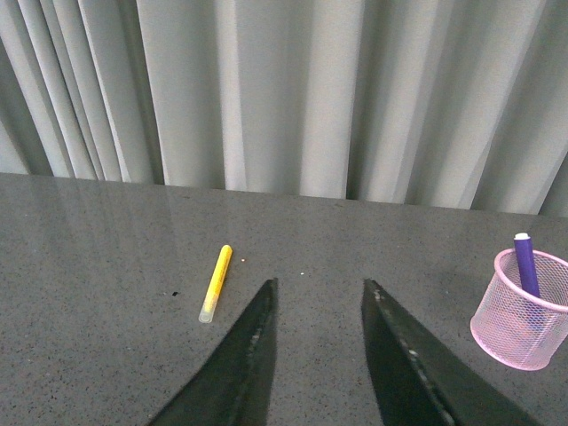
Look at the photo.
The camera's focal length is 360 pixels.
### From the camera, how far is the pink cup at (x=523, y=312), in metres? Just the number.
0.336

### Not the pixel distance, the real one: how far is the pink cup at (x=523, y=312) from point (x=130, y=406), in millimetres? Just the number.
376

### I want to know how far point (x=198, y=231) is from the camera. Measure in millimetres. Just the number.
563

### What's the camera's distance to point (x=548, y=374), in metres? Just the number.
0.363

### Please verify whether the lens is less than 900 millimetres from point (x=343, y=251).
Yes.

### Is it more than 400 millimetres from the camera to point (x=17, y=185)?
Yes.

